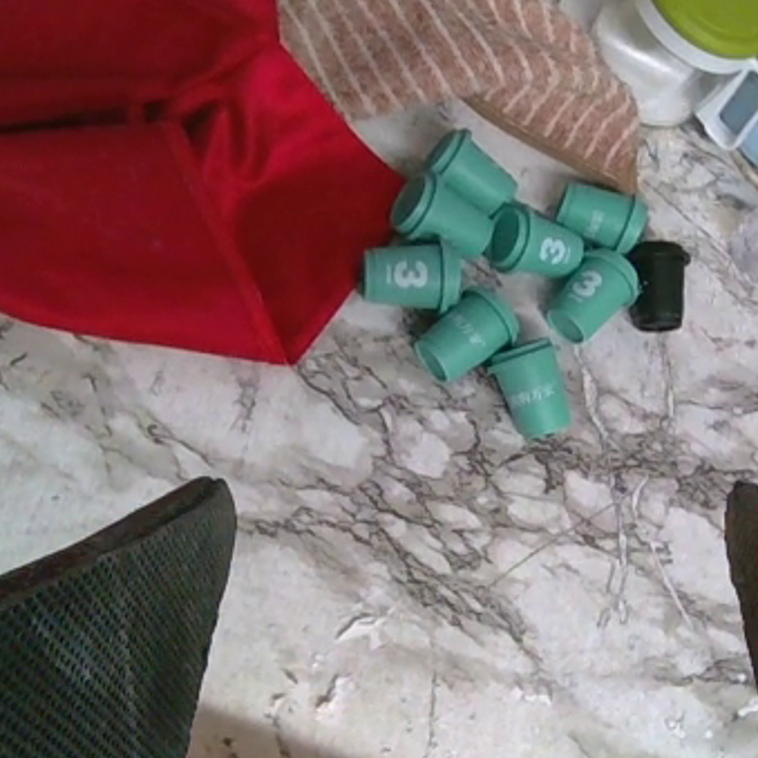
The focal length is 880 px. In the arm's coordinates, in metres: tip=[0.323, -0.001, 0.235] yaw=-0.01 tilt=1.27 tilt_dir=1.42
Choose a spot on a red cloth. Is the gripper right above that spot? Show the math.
Red cloth: at (41, 101)
Where the gripper would land: (245, 626)
Offset right in the image ≈ -0.105 m
Offset up in the image ≈ 0.202 m
Image right, in the arm's axes = (cos(yaw), sin(yaw)) = (cos(-0.01), sin(-0.01)) = (1.000, -0.010)
Image up, in the arm's axes = (-sin(yaw), cos(yaw)) = (0.010, 1.000)
Move = offset right × image right + offset up × image up = -0.105 × (1.000, -0.010) + 0.202 × (0.010, 1.000) = (-0.103, 0.203) m
Target = tip + move = (0.323, -0.001) + (-0.103, 0.203) = (0.220, 0.202) m
Distance to move = √((-0.103)² + 0.203²) = 0.228 m
Lined up (within 0.02 m)? 0.228 ≥ 0.02, so no
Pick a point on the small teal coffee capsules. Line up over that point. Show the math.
Small teal coffee capsules: at (535, 242)
Where the gripper would land: (245, 626)
Offset right in the image ≈ 0.117 m
Offset up in the image ≈ 0.181 m
Image right, in the arm's axes = (cos(yaw), sin(yaw)) = (cos(-0.01), sin(-0.01)) = (1.000, -0.010)
Image up, in the arm's axes = (-sin(yaw), cos(yaw)) = (0.010, 1.000)
Move = offset right × image right + offset up × image up = 0.117 × (1.000, -0.010) + 0.181 × (0.010, 1.000) = (0.119, 0.180) m
Target = tip + move = (0.323, -0.001) + (0.119, 0.180) = (0.442, 0.179) m
Distance to move = √(0.119² + 0.180²) = 0.216 m
Lined up to begin with (within 0.02 m)? 0.216 ≥ 0.02, so no
